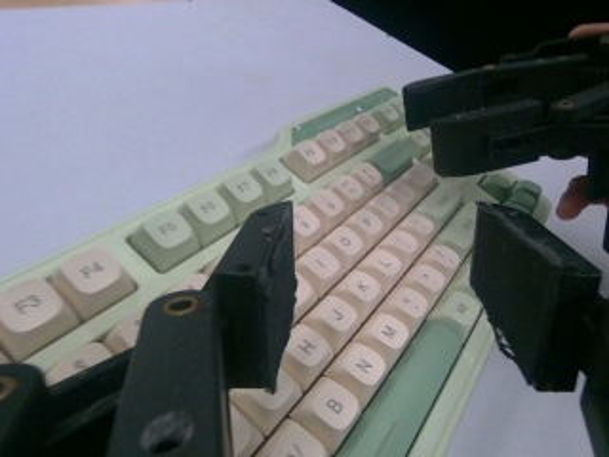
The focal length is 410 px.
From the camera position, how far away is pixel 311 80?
35.3cm

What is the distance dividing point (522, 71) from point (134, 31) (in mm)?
288

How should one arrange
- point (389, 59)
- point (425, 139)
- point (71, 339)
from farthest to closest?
point (389, 59) → point (425, 139) → point (71, 339)

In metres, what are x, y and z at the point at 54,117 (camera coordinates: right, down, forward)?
(-0.137, -0.061, 0.239)

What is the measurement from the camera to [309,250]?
17.2 centimetres

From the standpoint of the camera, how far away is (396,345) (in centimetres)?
15.1

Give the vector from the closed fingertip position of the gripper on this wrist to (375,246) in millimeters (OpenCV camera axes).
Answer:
(13, 6, 81)

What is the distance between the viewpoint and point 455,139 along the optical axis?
0.149 meters

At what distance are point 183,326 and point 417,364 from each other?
10.7 cm

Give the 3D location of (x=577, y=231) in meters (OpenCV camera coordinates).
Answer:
(0.207, 0.002, 0.295)

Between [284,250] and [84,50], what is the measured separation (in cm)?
27.9

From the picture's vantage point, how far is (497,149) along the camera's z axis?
15.0 centimetres

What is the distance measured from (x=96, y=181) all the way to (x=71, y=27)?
0.170 meters

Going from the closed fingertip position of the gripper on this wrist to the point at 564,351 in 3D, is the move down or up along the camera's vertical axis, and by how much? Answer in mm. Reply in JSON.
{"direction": "down", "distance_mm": 20}

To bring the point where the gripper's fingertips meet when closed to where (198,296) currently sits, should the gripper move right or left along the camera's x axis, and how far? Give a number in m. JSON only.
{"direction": "left", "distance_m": 0.039}

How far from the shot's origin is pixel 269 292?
0.079 m

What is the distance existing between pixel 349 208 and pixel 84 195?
12.6 centimetres

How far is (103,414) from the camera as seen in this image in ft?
0.218

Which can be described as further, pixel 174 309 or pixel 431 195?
pixel 431 195

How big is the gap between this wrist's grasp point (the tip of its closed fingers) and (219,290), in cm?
5.0

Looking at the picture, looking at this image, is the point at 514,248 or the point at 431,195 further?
the point at 431,195

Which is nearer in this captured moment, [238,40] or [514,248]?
[514,248]

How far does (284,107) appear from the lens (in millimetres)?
310

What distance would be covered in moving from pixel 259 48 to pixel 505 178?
0.784ft

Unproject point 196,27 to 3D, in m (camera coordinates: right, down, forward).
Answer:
(-0.092, -0.174, 0.366)

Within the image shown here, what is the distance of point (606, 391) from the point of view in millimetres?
62

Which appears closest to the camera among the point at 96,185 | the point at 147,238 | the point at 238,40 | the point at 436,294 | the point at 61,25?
the point at 147,238
